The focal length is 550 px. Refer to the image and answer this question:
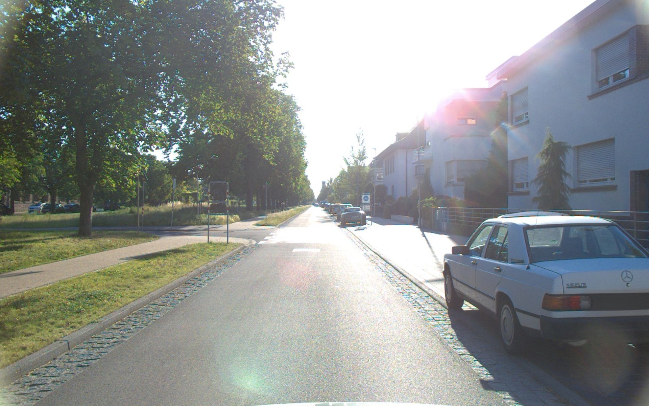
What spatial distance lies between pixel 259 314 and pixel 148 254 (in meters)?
8.66

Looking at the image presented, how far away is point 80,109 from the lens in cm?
1875

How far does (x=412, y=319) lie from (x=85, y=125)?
16.8 m

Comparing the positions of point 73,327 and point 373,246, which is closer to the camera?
point 73,327

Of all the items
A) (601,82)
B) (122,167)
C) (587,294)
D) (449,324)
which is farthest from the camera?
(122,167)

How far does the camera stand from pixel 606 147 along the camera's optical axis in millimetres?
18440

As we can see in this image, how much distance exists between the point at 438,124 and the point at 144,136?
85.8ft

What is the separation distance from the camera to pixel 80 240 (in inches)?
708

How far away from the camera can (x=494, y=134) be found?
34.2 m

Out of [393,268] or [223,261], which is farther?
[223,261]

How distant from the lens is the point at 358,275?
39.9ft

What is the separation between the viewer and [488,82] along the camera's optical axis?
143ft

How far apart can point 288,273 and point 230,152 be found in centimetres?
4122

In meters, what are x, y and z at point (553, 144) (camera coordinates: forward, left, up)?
(18.41, -7.53, 1.77)

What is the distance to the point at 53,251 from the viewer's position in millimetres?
14589

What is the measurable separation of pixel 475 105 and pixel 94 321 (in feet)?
122

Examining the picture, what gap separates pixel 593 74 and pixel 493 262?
15.4 metres

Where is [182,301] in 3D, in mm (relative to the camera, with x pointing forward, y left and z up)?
(8835, 2387, -1565)

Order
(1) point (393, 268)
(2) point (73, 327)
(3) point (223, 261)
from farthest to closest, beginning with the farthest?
(3) point (223, 261), (1) point (393, 268), (2) point (73, 327)

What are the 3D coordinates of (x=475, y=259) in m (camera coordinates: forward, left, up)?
(7.12, -1.90, -0.74)

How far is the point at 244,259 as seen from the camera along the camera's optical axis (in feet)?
51.6

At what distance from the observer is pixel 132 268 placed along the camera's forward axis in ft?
40.0

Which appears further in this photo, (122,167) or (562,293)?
(122,167)
